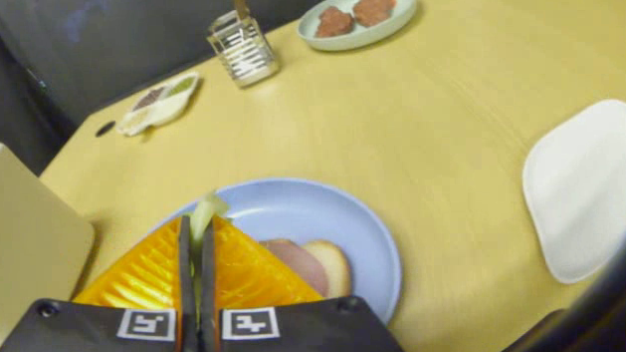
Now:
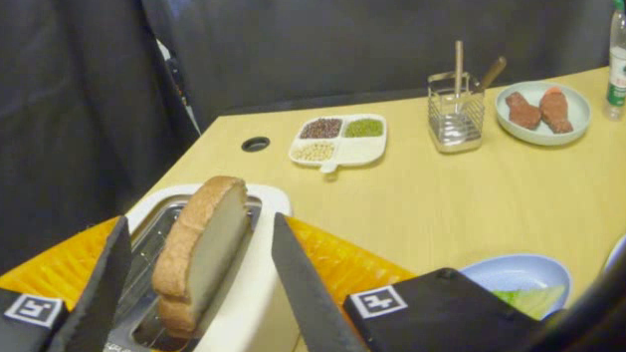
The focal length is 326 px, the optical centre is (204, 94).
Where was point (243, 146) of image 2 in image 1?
[97, 133]
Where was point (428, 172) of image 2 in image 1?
[226, 109]
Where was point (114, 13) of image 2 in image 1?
out of view
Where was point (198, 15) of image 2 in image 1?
[44, 36]
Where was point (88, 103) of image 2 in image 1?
out of view
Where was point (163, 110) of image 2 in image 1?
[48, 126]
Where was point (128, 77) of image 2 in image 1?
[3, 103]
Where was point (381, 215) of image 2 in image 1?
[175, 160]
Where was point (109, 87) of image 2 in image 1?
out of view
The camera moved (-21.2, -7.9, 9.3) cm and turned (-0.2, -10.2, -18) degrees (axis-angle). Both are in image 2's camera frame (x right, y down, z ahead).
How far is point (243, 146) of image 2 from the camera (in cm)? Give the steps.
Same point in image 1: (97, 133)
Lens distortion: too large to triangulate
Depth ≈ 64.6 cm
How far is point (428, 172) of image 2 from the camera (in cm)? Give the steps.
Same point in image 1: (226, 109)
Lens distortion: too large to triangulate
Depth ≈ 37.3 cm
